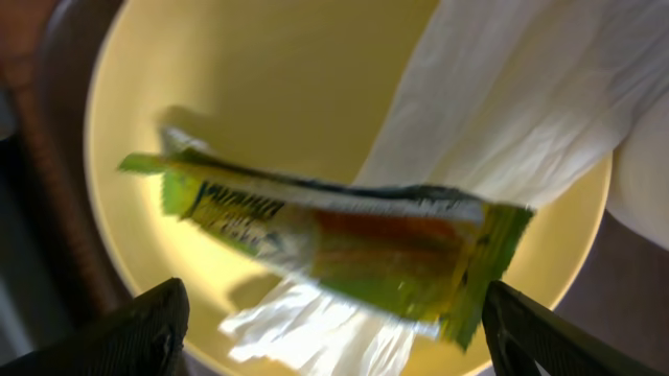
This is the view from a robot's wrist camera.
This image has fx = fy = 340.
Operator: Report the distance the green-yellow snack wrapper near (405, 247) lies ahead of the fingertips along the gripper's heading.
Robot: Around 2.0 cm
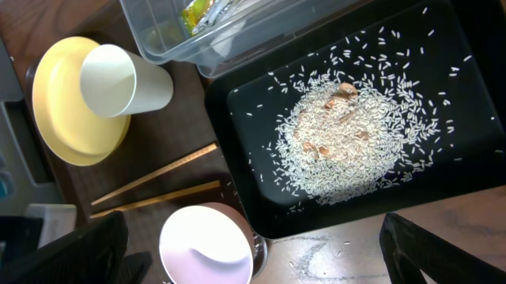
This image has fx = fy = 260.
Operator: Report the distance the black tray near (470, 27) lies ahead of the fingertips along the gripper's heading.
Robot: Around 18.4 cm
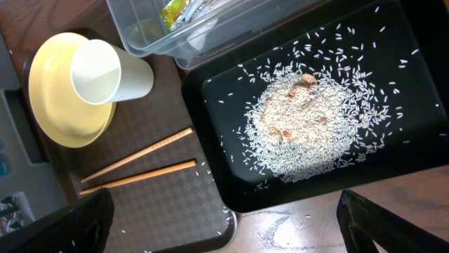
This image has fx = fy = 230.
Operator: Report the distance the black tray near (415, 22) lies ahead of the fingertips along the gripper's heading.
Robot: Around 18.6 cm
